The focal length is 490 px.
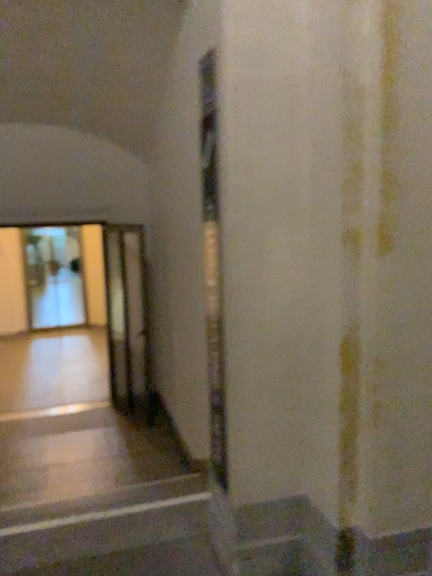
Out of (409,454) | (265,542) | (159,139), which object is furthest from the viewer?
(159,139)

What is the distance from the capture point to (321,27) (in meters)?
1.60

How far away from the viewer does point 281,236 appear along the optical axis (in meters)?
1.83

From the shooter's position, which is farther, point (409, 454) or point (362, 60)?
point (409, 454)

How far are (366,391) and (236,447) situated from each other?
57 centimetres

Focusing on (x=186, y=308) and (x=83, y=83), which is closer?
(x=186, y=308)

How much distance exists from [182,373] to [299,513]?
93.3 inches

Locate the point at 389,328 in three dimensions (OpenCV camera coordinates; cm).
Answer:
(57, 14, 161)

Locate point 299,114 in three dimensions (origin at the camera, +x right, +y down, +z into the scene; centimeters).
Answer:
(30, -62, 175)

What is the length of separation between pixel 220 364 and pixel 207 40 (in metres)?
1.22

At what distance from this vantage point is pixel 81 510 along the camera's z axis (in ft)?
8.66

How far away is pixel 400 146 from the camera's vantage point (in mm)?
1532

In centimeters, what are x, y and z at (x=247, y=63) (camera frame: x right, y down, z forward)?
(11, -77, 169)

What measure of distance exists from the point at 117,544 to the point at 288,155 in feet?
6.15

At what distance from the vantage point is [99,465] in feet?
14.6

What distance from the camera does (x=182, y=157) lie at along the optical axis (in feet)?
13.3

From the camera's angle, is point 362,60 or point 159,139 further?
point 159,139

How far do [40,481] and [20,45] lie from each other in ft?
12.2

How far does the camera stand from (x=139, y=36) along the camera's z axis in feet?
12.9

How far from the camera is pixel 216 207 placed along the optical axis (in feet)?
5.87

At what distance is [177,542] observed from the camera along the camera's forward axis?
2.25 metres

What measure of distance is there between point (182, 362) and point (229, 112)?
284cm

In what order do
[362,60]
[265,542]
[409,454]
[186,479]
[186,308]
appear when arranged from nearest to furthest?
[362,60] → [409,454] → [265,542] → [186,479] → [186,308]
